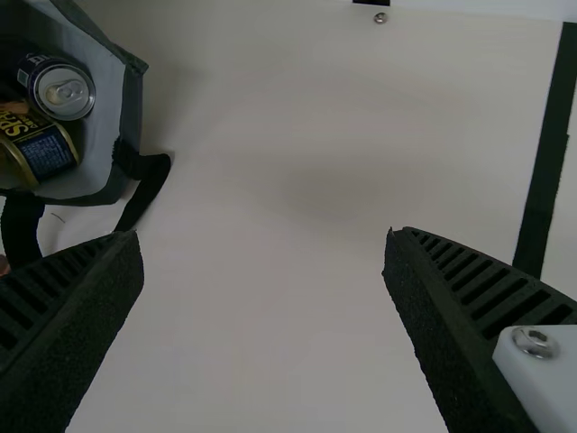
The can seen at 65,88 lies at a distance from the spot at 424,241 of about 37.7 cm.
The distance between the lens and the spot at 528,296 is 7.6 cm.
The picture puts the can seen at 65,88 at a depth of 34.4 cm.
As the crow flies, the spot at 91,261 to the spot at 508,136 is 31.3 cm.
